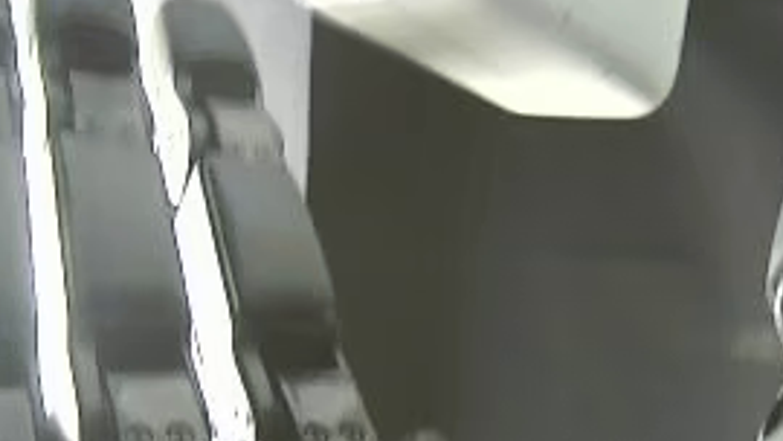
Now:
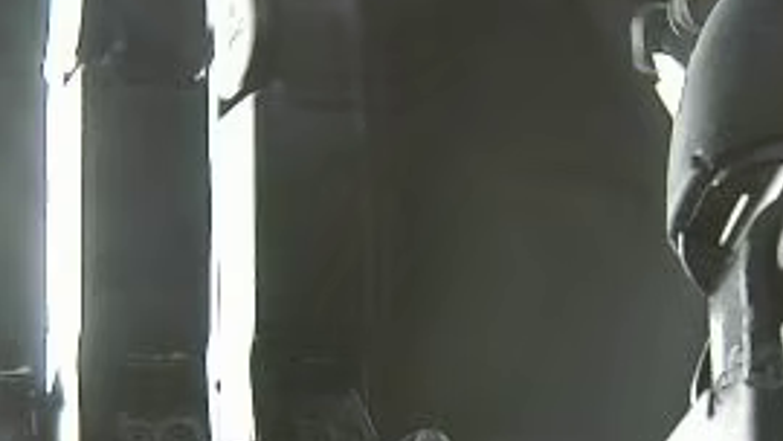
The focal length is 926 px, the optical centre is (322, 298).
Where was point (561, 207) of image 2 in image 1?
[605, 282]
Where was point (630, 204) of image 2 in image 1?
[690, 274]
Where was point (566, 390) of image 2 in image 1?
out of view
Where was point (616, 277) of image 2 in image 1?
[678, 361]
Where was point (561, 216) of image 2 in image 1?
[606, 292]
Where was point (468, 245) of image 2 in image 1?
[497, 333]
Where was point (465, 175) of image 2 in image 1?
[487, 251]
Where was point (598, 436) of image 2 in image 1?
out of view
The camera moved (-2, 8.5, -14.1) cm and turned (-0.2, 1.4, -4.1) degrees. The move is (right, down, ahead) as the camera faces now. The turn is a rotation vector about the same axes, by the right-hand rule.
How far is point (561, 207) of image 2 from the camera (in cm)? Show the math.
Match in image 1: (605, 282)
Lens distortion: small
Corrected for the turn = (605, 282) rotated by (0.2, -1.4, 4.1) degrees = (581, 298)
Parallax in y = 298 − 207 = 91 px
Pixels from centre = 298 − 298 = 0 px
Depth = (focal length × move down − pixels from centre × move ahead) ÷ parallax = (926 × 8.5 − 0 × (-14.1)) ÷ 91 = (7871 − 0) ÷ 91 = 7871 ÷ 91 = 86.5 cm
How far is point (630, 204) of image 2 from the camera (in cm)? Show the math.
Match in image 1: (690, 274)
Lens distortion: small
Corrected for the turn = (690, 274) rotated by (0.2, -1.4, 4.1) degrees = (665, 296)
Parallax in y = 296 − 204 = 92 px
Pixels from centre = 296 − 298 = -2 px
Depth = (focal length × move down − pixels from centre × move ahead) ÷ parallax = (926 × 8.5 − (-2) × (-14.1)) ÷ 92 = (7871 − 28.2) ÷ 92 = 7842.8 ÷ 92 = 85.2 cm
